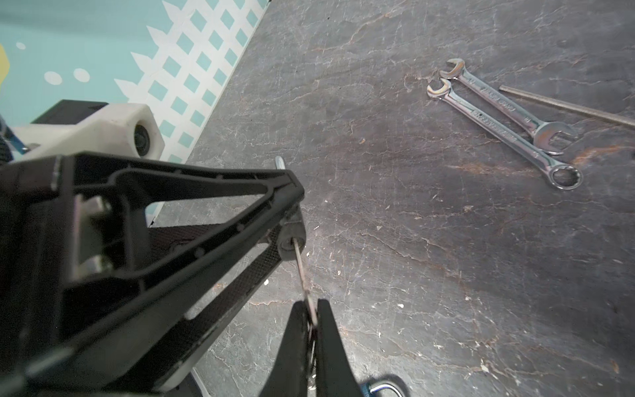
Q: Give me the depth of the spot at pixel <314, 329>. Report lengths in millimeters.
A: About 81 millimeters from the camera.
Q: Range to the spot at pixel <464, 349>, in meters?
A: Looks like 0.19 meters.
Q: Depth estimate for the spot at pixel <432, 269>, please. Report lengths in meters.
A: 0.22 meters or so.
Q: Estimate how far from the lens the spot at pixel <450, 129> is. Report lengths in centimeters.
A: Roughly 25 centimeters from the viewpoint.
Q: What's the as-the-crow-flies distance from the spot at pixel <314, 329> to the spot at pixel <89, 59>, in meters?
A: I'd say 0.58 meters.
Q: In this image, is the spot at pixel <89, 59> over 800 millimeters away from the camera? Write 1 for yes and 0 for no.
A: 0
